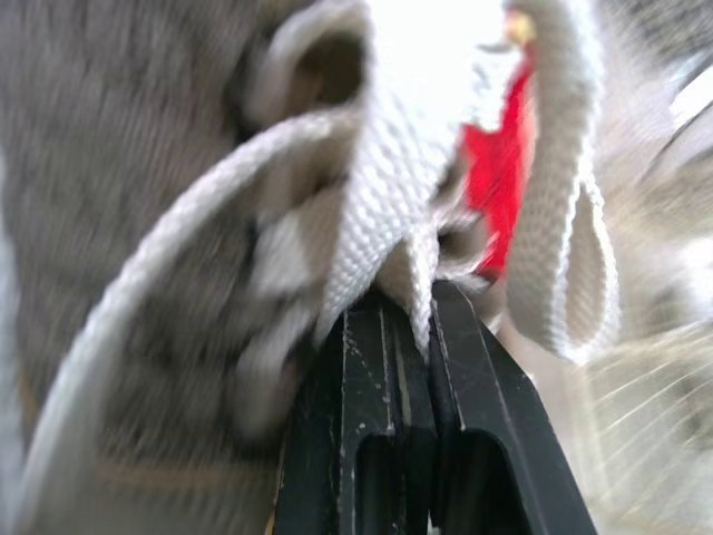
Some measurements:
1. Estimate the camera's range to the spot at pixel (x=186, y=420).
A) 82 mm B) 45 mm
A
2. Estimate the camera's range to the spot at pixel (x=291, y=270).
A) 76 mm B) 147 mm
A
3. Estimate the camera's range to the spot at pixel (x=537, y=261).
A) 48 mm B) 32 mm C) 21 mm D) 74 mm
D
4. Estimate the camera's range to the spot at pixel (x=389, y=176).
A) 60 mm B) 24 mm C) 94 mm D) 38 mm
A
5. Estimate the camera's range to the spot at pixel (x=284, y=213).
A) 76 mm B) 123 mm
A
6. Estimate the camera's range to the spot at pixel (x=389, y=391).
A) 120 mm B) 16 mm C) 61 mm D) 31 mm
C
